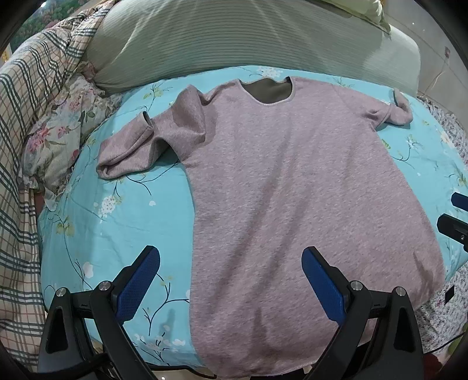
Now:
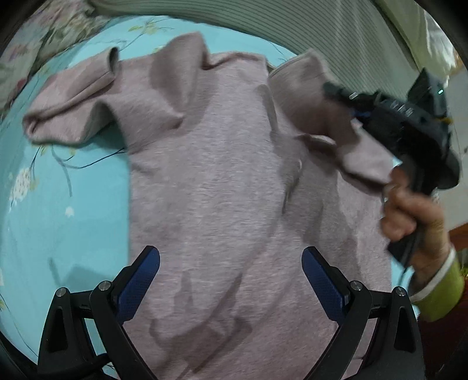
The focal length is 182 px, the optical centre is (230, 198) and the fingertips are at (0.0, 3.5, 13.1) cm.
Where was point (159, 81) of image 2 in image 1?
[182, 122]
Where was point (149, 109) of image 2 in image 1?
[184, 135]
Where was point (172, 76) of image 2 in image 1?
[188, 115]
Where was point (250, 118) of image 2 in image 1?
[243, 120]
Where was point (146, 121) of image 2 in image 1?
[185, 141]
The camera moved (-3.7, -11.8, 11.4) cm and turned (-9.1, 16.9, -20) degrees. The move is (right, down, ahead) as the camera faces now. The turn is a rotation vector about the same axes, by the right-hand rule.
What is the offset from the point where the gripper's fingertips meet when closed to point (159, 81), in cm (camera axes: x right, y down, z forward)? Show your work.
Match in image 1: (182, 122)
Lens distortion: too large to triangulate
Estimated depth ~ 21.5 cm
Right of the camera ~ -10.6 cm
Down from the camera ~ -17.4 cm
Offset = (right, down, depth) - fingertips = (-10.6, -17.4, 21.5) - (0.0, 3.5, 13.1) = (-10.6, -20.9, 8.4) cm
Between the fingers? no
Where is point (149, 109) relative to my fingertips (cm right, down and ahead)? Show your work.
Match in image 1: (184, 135)
Lens distortion: too large to triangulate
Estimated depth ~ 18.3 cm
Right of the camera ~ -9.7 cm
Down from the camera ~ -10.7 cm
Offset = (right, down, depth) - fingertips = (-9.7, -10.7, 18.3) - (0.0, 3.5, 13.1) = (-9.7, -14.2, 5.2) cm
Between the fingers? no
